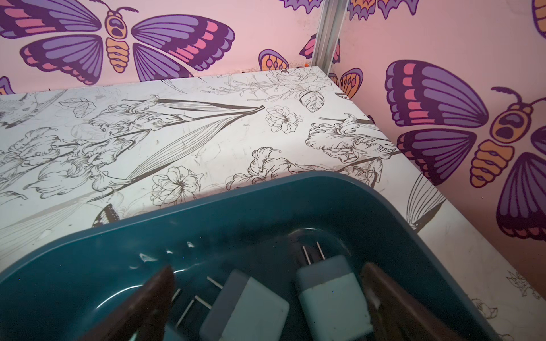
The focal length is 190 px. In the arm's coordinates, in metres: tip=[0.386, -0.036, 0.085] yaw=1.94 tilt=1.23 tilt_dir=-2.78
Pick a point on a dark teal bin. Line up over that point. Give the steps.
Dark teal bin: pixel (243, 229)
Spot straight below the gripper: (267, 300)
Error right in the image: about -0.021 m
Error up in the image: about 0.048 m
Image right, in the arm's axes = (cos(yaw), sin(yaw)) = (cos(1.94), sin(1.94)) = (-0.361, 0.933)
Image up, in the arm's axes = (-sin(yaw), cos(yaw)) = (-0.933, -0.361)
Move = error right * image right + error up * image up = -0.021 * (-0.361, 0.933) + 0.048 * (-0.933, -0.361) = (-0.037, -0.037) m
Goal = tip + move = (0.386, -0.036) + (-0.037, -0.037) = (0.349, -0.073) m
Length of the move = sqrt((-0.037)^2 + (-0.037)^2) = 0.052 m
Lined up before moving (within 0.02 m)? 0.052 >= 0.02, so no
